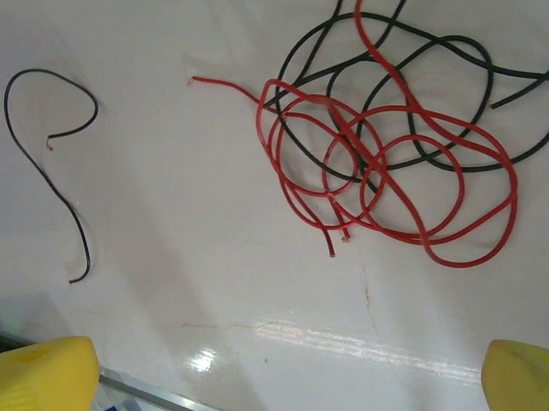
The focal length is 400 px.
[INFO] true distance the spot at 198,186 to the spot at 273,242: 3.4 in
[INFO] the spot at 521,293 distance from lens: 8.8 in
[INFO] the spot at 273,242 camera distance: 11.9 in
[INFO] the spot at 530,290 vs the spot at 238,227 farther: The spot at 238,227
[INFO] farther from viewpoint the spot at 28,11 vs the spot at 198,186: The spot at 28,11
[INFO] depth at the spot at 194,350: 13.5 in
